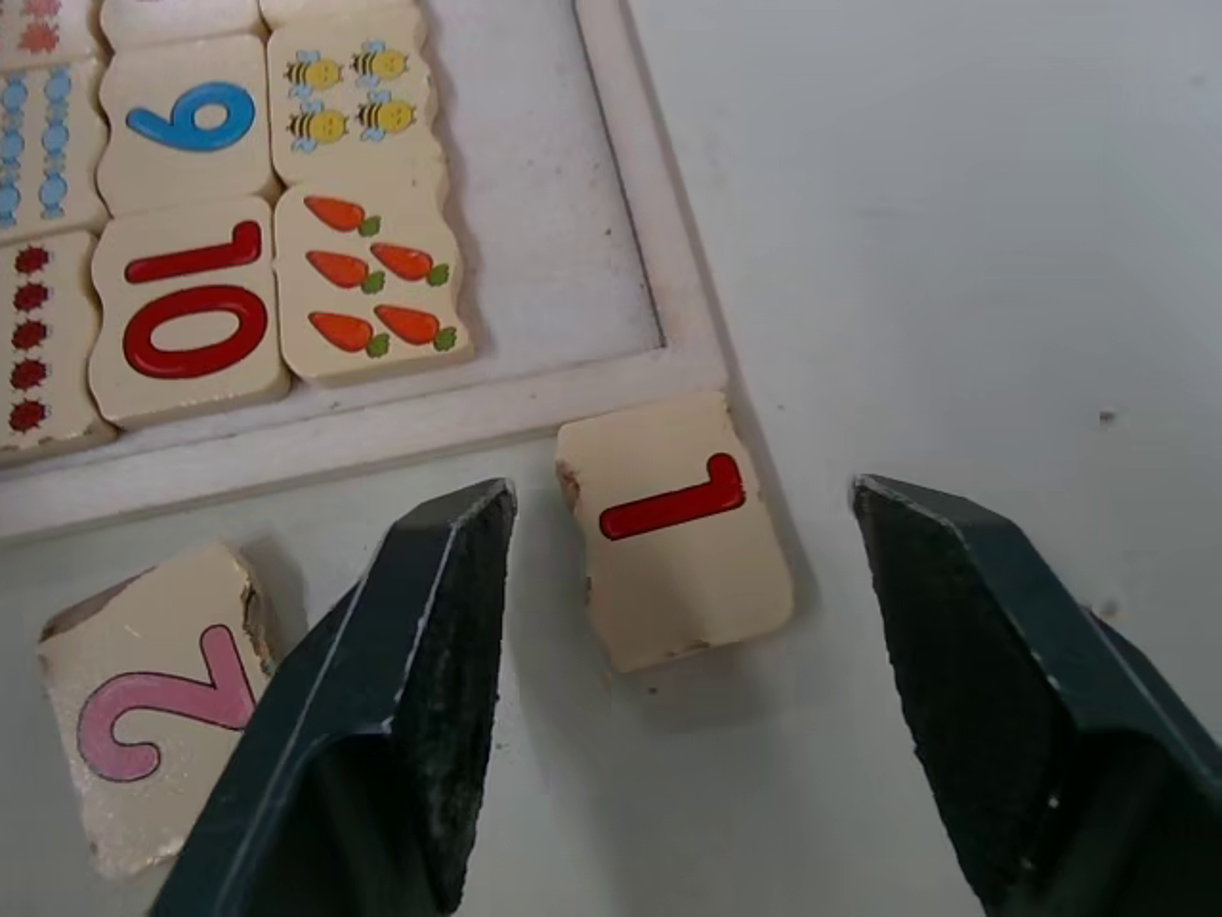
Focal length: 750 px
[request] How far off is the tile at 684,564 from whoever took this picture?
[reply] Close to 10.2 cm.
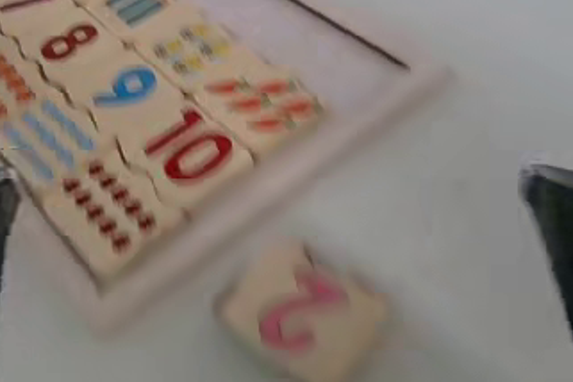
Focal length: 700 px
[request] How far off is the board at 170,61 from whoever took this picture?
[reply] Close to 23.1 cm.
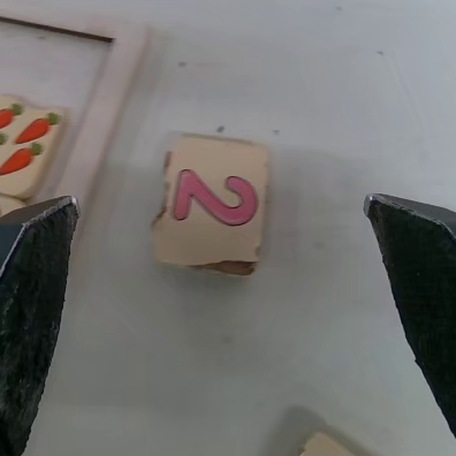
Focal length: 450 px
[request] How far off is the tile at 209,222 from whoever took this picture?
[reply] Close to 11.5 cm.
